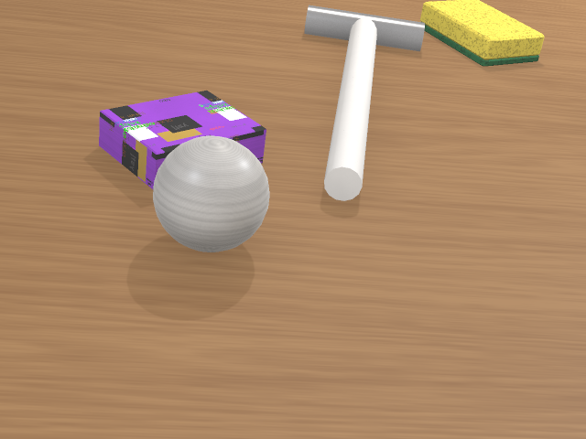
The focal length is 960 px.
Checking the box at pixel (171, 126) against the ball at pixel (211, 194), the farther from the camera turns out to be the box.
Of the pair the spot at (515, 58) and the spot at (437, 165), the one farther out is the spot at (515, 58).
Measured point to point, the box at pixel (171, 126) and the sponge at pixel (482, 32) are 379 mm apart.
In this photo, of the hammer at pixel (356, 86) and the spot at (508, 409), the one closer to the camera is the spot at (508, 409).
Comparing the sponge at pixel (482, 32) and the spot at (431, 394), the more distant object is the sponge at pixel (482, 32).
The Euclidean distance from the ball at pixel (211, 194) to the hammer at pixel (356, 86) measures 259 mm.
distance from the spot at (515, 58) to the spot at (457, 313) is roughly 438 mm
Relative to the camera, the spot at (457, 313) sits at a depth of 538 mm.
